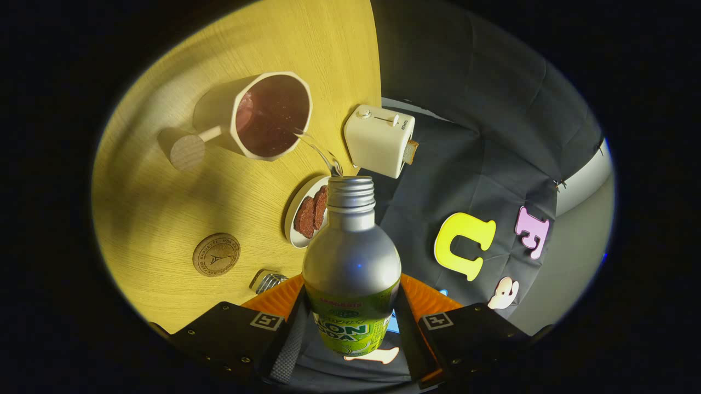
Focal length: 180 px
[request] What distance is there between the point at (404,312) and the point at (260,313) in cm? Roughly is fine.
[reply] 9 centimetres.
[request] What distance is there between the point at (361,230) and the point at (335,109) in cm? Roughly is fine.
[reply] 40 centimetres.
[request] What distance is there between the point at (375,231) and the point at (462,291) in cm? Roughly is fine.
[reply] 80 centimetres.
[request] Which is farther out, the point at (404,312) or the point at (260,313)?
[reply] The point at (404,312).
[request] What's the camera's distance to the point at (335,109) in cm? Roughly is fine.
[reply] 38 centimetres.
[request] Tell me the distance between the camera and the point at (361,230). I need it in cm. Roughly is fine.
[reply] 10 centimetres.
